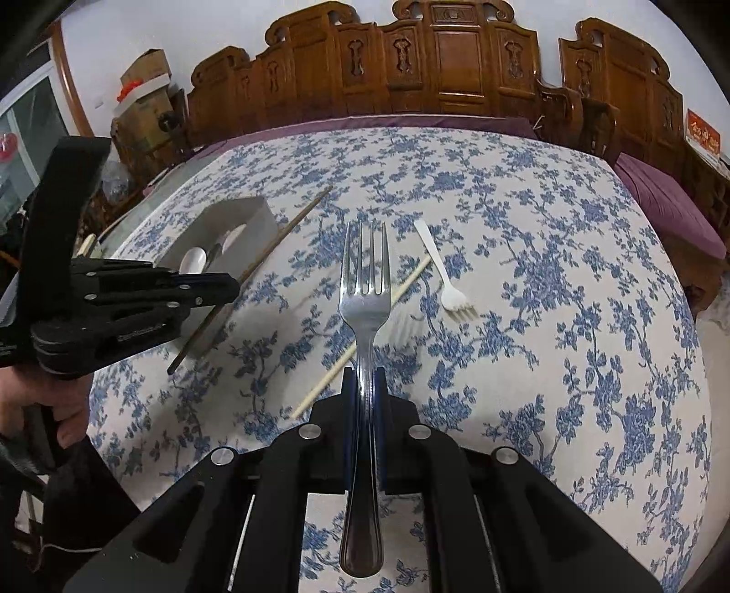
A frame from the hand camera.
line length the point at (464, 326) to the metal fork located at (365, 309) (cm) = 11.8
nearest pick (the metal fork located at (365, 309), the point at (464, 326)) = metal fork located at (365, 309)
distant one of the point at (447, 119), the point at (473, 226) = point at (447, 119)
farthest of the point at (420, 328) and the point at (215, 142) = point at (215, 142)
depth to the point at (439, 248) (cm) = 28.6
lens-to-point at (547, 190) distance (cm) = 33.3
